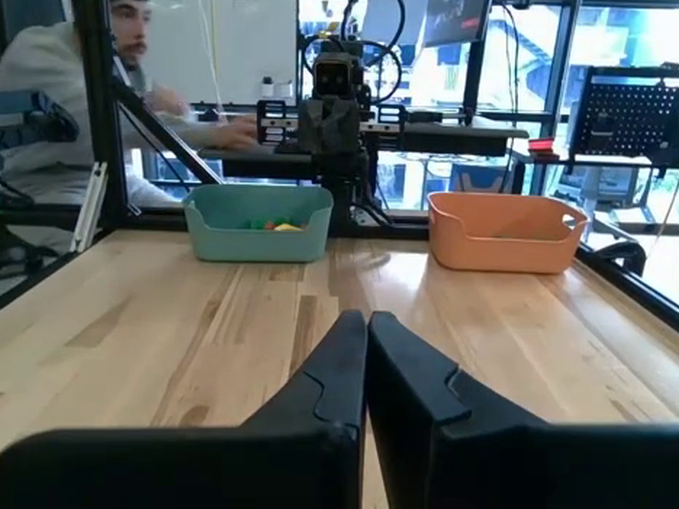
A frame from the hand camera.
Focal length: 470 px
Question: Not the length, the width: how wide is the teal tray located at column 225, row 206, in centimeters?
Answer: 18.5 cm.

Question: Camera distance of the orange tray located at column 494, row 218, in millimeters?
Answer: 737 mm.

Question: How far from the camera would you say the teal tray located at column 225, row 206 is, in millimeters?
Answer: 725 mm.

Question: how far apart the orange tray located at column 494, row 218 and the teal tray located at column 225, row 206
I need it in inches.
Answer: 16.4 in.

